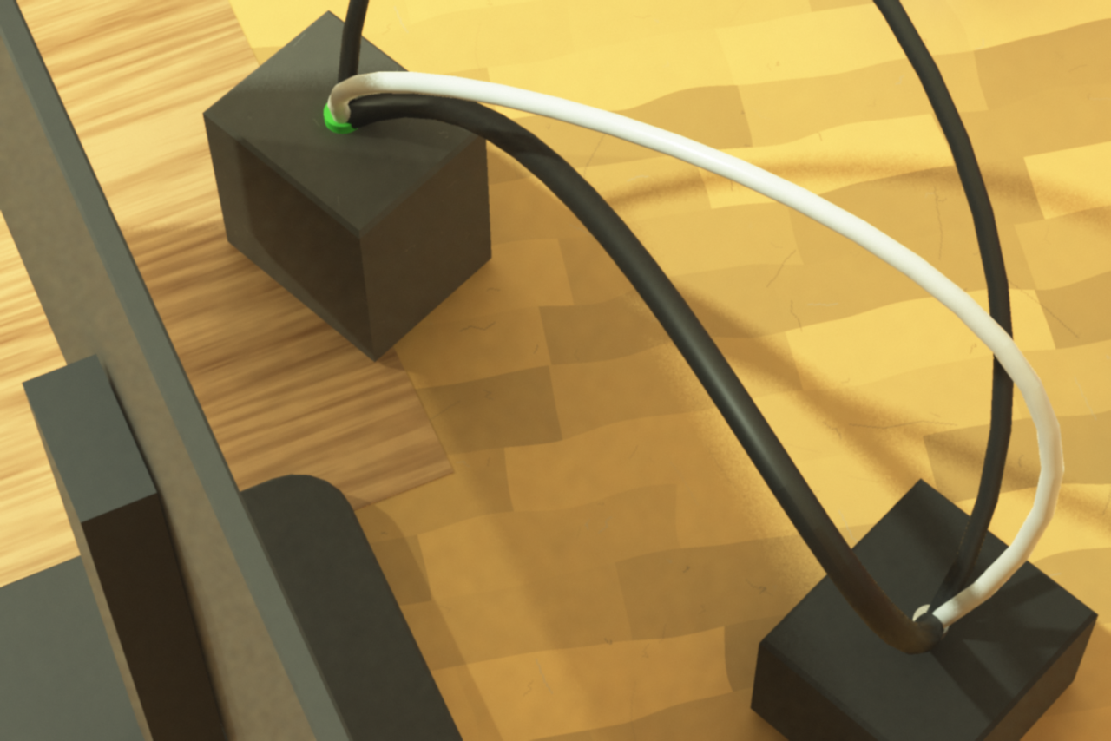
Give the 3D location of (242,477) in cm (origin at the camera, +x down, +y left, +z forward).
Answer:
(4.6, 13.3, 117.1)

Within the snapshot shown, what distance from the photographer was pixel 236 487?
694 mm

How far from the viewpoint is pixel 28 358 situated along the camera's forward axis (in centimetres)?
120.2

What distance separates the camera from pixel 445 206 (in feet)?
3.80

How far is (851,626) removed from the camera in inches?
41.78

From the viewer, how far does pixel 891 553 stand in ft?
3.54

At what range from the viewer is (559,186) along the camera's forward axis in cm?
101.0

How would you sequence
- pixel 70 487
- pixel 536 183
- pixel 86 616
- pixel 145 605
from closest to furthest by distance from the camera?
pixel 70 487 < pixel 145 605 < pixel 86 616 < pixel 536 183

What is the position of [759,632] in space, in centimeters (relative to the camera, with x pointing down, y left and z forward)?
(10.8, -8.4, 113.3)

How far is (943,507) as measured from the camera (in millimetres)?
1088

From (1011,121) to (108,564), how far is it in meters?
0.55

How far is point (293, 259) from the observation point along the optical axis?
1.19m

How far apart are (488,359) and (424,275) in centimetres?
4.9

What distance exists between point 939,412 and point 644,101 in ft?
0.68

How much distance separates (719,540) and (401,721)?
156 mm

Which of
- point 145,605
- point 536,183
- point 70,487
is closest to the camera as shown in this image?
point 70,487

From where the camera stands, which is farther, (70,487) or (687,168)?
(687,168)

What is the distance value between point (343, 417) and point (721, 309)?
173 mm

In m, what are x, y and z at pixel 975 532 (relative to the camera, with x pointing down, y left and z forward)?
(0.061, -0.157, 1.034)

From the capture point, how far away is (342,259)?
114.3 cm

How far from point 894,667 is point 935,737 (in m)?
0.03

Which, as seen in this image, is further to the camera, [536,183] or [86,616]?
[536,183]
